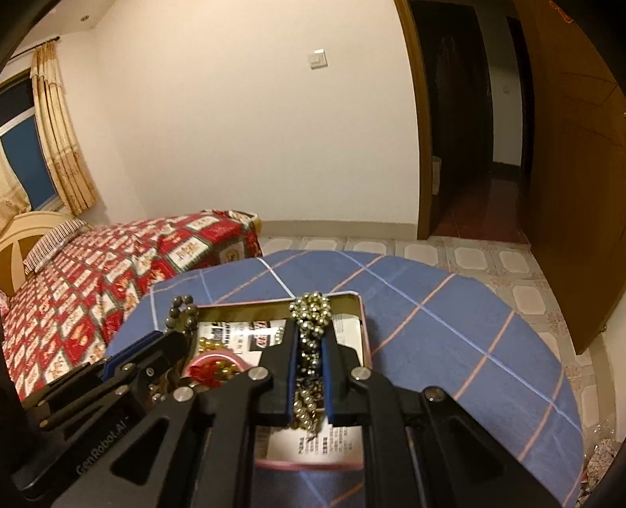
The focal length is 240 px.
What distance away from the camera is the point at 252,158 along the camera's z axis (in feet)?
4.387

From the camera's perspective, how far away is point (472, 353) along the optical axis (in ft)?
0.560

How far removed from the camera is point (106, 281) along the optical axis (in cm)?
39.5

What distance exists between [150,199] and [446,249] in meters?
2.329

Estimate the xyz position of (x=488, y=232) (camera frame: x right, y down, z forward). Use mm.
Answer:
(1150, -156, 1280)

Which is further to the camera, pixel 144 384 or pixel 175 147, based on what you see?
pixel 175 147

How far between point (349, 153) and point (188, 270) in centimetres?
103.8

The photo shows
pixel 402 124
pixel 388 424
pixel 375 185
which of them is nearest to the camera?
pixel 388 424

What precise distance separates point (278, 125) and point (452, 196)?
4.892 ft

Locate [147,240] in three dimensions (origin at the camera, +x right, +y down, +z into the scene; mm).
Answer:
(-440, -41, 539)

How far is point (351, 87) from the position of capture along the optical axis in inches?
37.72

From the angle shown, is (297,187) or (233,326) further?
(297,187)

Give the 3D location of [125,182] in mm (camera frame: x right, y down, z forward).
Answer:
(-1729, -696, 1691)

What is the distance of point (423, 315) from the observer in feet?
0.724

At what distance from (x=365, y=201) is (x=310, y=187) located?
0.324 meters

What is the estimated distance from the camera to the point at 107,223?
1.625m

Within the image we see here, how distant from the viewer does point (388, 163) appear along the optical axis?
3.754ft

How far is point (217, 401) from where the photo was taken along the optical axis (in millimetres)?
62

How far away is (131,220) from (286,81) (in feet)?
6.172

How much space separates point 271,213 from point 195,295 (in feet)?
4.184

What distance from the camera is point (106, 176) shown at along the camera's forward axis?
150.9 cm

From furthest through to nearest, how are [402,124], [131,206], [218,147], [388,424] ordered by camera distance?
1. [131,206]
2. [218,147]
3. [402,124]
4. [388,424]

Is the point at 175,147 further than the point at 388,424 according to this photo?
Yes
